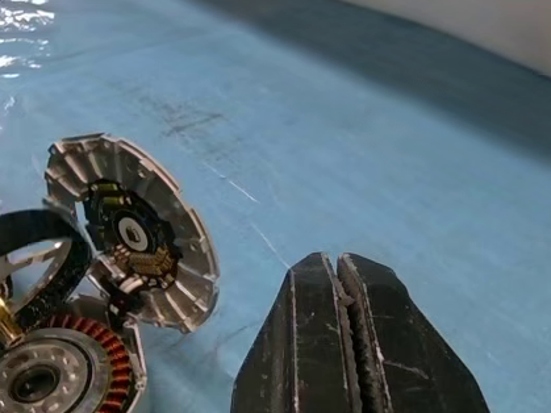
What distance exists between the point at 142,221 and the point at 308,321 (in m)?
0.145

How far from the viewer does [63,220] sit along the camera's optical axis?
7.85 inches

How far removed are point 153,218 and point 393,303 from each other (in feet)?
0.461

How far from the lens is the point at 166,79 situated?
1.721 feet

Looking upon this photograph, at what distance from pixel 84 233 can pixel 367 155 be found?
268 mm

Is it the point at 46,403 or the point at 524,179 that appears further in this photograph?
the point at 524,179

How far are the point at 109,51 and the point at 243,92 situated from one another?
172mm

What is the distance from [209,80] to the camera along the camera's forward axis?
0.528 metres

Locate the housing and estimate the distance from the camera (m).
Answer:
(29, 412), 0.204 m

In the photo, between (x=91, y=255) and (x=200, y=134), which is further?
(x=200, y=134)

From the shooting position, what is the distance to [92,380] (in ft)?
0.713

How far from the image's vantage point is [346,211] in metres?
0.372

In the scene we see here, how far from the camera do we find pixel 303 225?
13.93 inches

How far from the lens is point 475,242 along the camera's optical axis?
0.356 metres

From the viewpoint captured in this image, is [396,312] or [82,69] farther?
[82,69]

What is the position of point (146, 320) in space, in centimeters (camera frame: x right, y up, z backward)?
(-5.8, -5.1, -23.1)

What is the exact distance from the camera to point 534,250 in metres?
0.354

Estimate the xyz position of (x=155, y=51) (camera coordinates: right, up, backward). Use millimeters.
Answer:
(-133, 171, -578)
